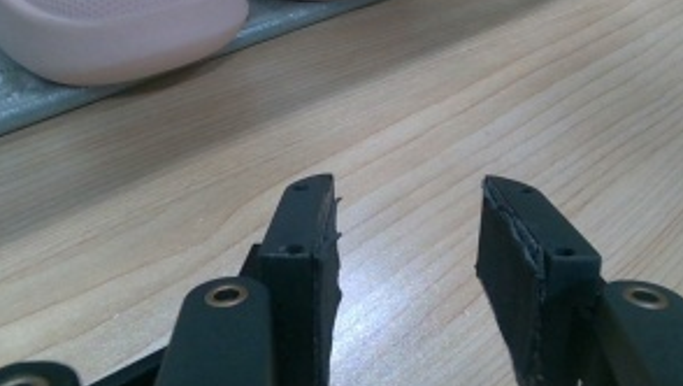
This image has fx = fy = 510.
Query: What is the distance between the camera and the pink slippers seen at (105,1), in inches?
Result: 6.8
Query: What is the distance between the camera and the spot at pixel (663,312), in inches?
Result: 2.6
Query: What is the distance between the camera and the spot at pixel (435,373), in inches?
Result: 5.8
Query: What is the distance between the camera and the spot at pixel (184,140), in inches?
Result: 7.6
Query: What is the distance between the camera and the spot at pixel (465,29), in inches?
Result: 10.0
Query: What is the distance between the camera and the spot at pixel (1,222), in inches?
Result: 6.5
